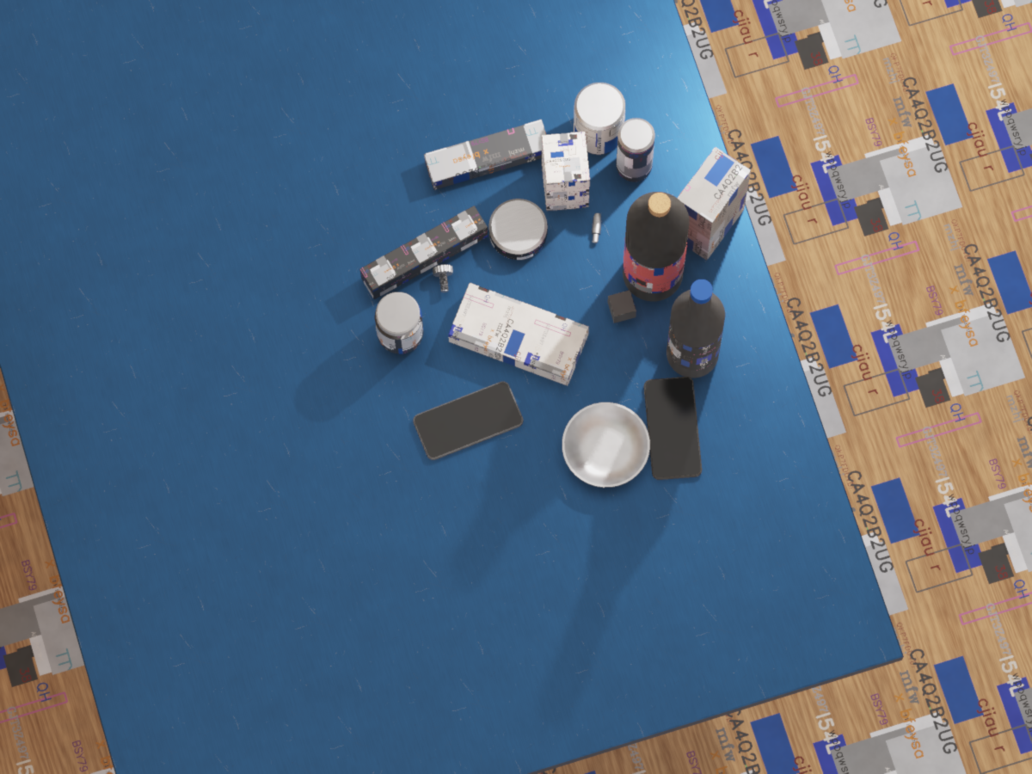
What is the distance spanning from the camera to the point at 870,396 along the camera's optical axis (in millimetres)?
5747

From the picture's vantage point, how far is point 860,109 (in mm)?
5885

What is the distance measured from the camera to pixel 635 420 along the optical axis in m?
5.061

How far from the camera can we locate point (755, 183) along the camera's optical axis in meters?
5.850

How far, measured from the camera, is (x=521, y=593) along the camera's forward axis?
5015 mm

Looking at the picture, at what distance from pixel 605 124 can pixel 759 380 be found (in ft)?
1.418

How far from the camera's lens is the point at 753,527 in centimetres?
503.9

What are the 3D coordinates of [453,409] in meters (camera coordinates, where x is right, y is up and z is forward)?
(-0.090, -0.033, 5.082)

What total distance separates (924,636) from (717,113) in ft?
3.102

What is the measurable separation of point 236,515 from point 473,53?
782mm

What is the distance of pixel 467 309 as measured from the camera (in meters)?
5.094

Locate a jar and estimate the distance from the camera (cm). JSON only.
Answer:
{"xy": [399, 322], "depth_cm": 502.6}

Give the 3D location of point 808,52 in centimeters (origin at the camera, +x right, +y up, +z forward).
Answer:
(49.1, 56.0, 591.4)

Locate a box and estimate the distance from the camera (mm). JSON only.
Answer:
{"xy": [424, 252], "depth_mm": 5109}

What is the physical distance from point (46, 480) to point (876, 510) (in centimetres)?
140.6

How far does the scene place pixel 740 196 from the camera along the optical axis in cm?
507.1
